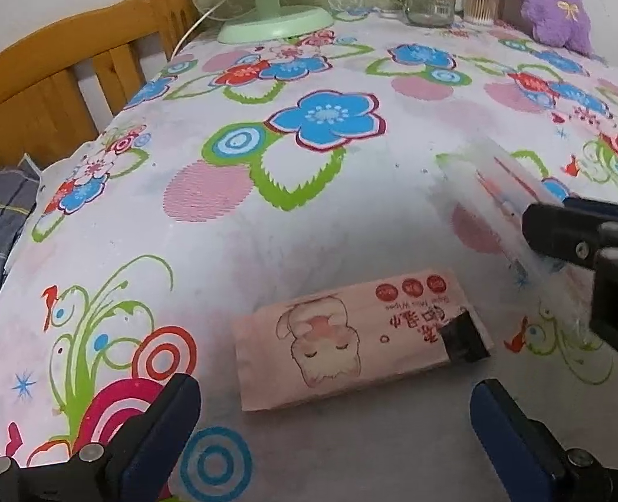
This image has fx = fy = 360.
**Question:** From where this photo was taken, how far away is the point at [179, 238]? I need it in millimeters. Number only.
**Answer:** 181

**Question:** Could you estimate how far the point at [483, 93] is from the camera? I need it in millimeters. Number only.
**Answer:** 267

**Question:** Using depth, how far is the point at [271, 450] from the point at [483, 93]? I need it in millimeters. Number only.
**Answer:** 306

